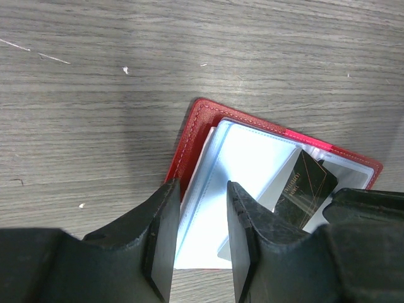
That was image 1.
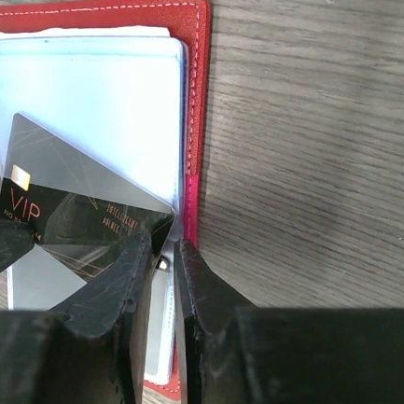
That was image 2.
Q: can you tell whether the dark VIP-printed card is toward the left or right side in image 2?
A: left
